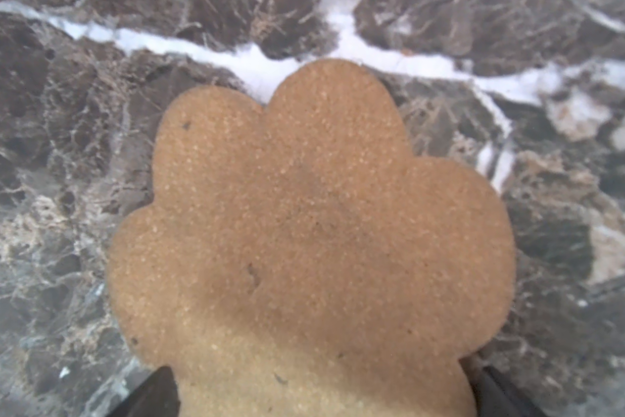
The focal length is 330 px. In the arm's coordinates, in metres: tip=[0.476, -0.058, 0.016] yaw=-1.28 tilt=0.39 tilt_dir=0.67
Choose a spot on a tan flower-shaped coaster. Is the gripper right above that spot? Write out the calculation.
Tan flower-shaped coaster: pixel (310, 274)
Going straight down, the gripper lands at: (319, 388)
Offset right in the image: about -0.002 m
Offset up in the image: about 0.031 m
Image right, in the arm's axes = (cos(yaw), sin(yaw)) = (cos(-1.28), sin(-1.28)) = (0.287, -0.958)
Image up, in the arm's axes = (-sin(yaw), cos(yaw)) = (0.958, 0.287)
Move = offset right * image right + offset up * image up = -0.002 * (0.287, -0.958) + 0.031 * (0.958, 0.287) = (0.029, 0.011) m
Goal = tip + move = (0.476, -0.058) + (0.029, 0.011) = (0.505, -0.047) m
Length of the move = sqrt(0.029^2 + 0.011^2) = 0.031 m
Lined up (within 0.02 m)? 0.031 >= 0.02, so no
